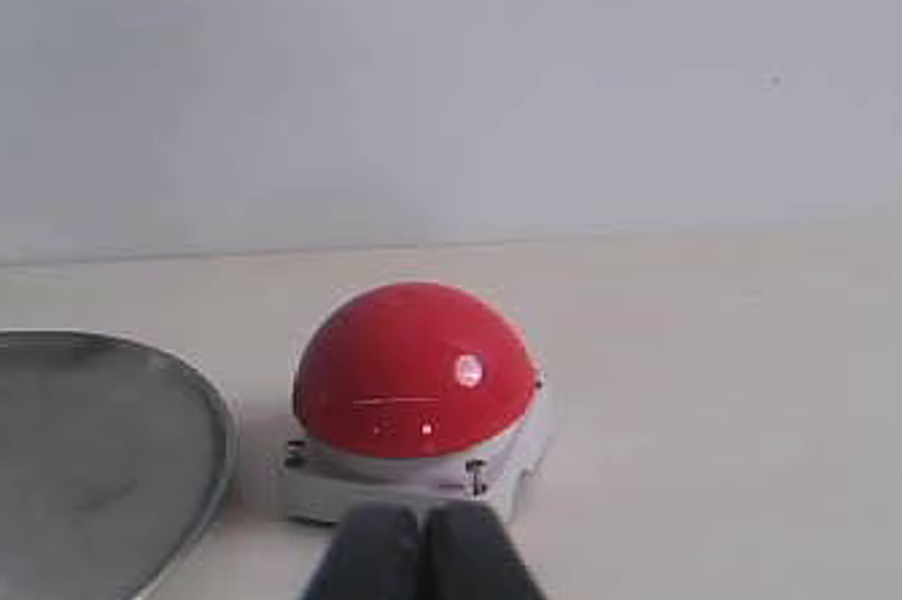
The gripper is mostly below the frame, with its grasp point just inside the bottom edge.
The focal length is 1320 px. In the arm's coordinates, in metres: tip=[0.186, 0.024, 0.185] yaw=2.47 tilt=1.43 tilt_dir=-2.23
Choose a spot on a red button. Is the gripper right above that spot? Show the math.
Red button: at (413, 372)
Where the gripper would land: below the image
Offset right in the image ≈ -0.015 m
Offset up in the image ≈ 0.296 m
Image right, in the arm's axes = (cos(yaw), sin(yaw)) = (cos(2.47), sin(2.47)) = (-0.783, 0.622)
Image up, in the arm's axes = (-sin(yaw), cos(yaw)) = (-0.622, -0.783)
Move = offset right * image right + offset up * image up = -0.015 * (-0.783, 0.622) + 0.296 * (-0.622, -0.783) = (-0.172, -0.241) m
Goal = tip + move = (0.186, 0.024) + (-0.172, -0.241) = (0.014, -0.217) m
Distance to move = sqrt((-0.172)^2 + (-0.241)^2) = 0.296 m
Lined up (within 0.02 m)? 0.296 >= 0.02, so no
